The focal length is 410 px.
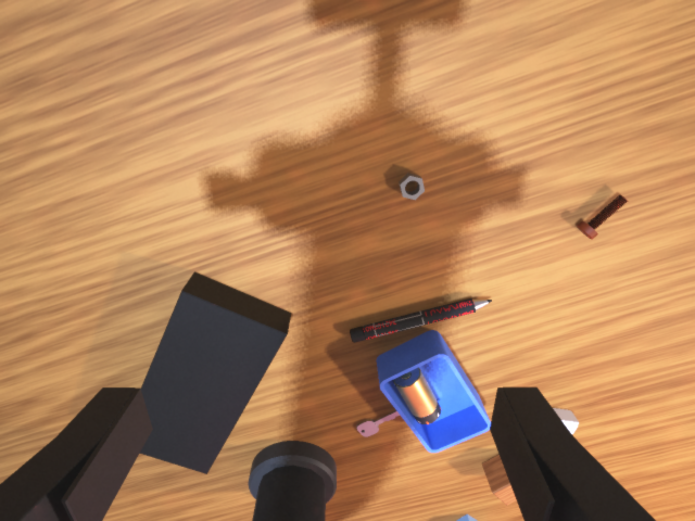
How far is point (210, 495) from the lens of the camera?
444 millimetres

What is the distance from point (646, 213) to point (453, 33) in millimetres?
203

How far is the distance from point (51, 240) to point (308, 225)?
0.196 meters

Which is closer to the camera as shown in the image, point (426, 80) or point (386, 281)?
point (426, 80)

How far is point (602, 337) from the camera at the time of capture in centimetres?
36.2

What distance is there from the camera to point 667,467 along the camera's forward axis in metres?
0.441

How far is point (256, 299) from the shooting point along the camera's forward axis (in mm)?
334

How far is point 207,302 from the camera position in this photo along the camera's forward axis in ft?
0.986

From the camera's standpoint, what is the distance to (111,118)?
272mm

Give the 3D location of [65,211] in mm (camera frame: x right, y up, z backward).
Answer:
(-208, 36, -300)

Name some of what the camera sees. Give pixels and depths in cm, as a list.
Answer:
- tray [444,386]: 37.9 cm
- key [374,426]: 39.9 cm
- bolt [601,217]: 30.2 cm
- box [207,370]: 32.8 cm
- marker [417,319]: 33.6 cm
- block [498,480]: 40.5 cm

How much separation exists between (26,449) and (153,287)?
0.812 feet

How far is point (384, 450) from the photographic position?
0.420 meters

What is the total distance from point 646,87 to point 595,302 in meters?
0.169

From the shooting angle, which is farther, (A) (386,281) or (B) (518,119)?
(A) (386,281)

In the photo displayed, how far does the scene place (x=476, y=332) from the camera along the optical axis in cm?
35.7

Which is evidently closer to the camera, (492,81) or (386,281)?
(492,81)

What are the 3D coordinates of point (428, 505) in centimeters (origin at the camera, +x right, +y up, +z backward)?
(9.2, -27.7, -46.0)
